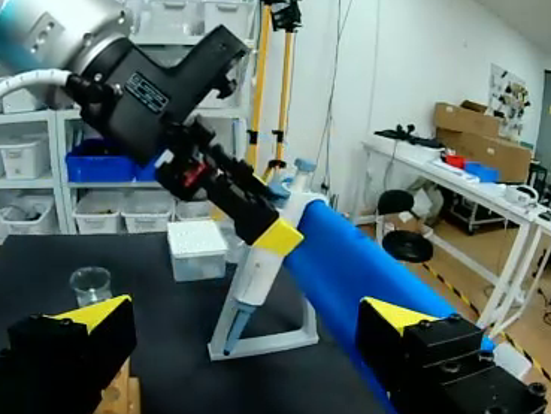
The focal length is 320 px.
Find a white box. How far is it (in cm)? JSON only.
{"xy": [197, 245], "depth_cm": 57.9}
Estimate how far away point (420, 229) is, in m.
2.071
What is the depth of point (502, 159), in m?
2.258
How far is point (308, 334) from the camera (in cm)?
43.4
